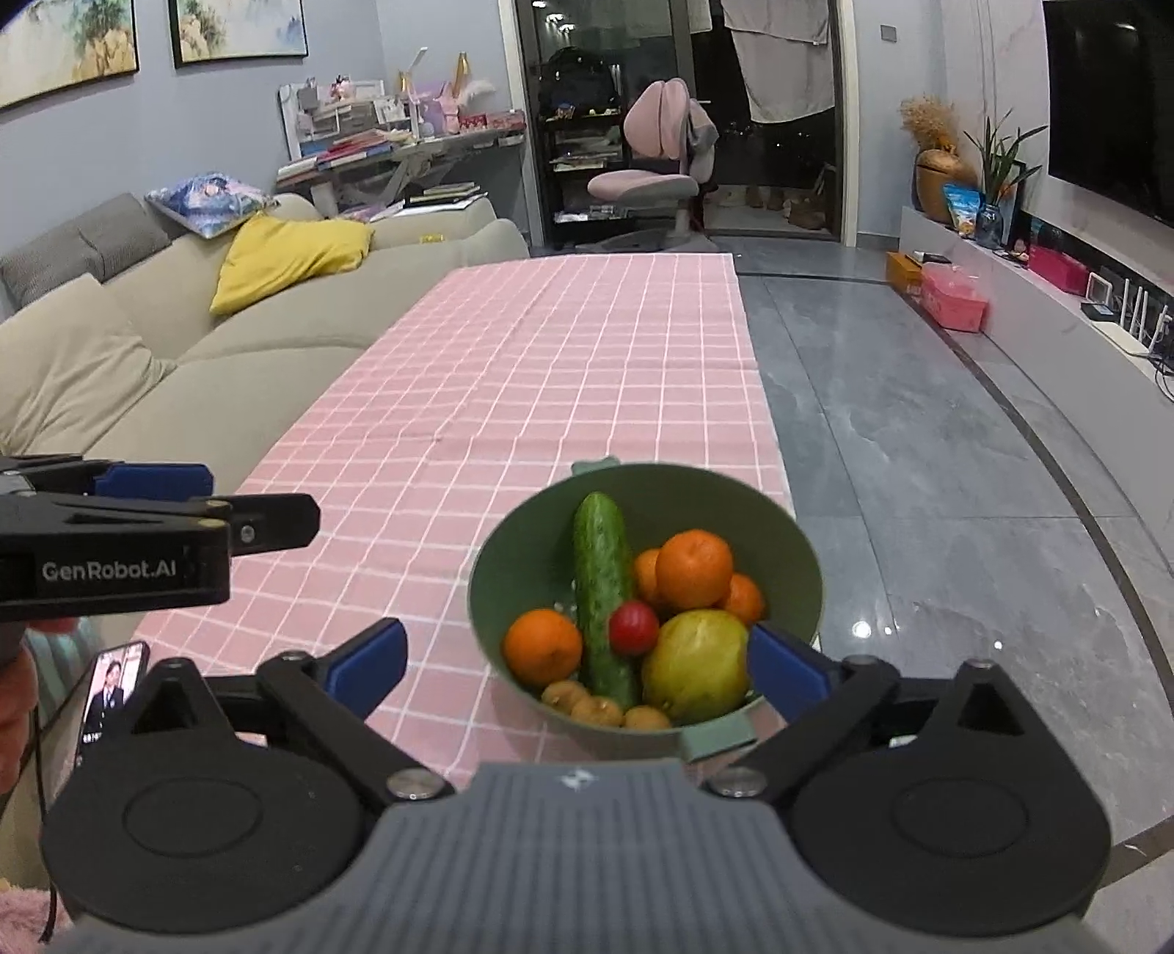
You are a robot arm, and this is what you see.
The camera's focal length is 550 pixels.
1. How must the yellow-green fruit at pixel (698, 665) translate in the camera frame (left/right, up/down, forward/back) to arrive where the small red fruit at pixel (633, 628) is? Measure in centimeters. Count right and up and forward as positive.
[-3.2, 1.6, 1.9]
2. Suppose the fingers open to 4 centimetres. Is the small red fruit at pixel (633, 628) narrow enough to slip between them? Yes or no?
yes
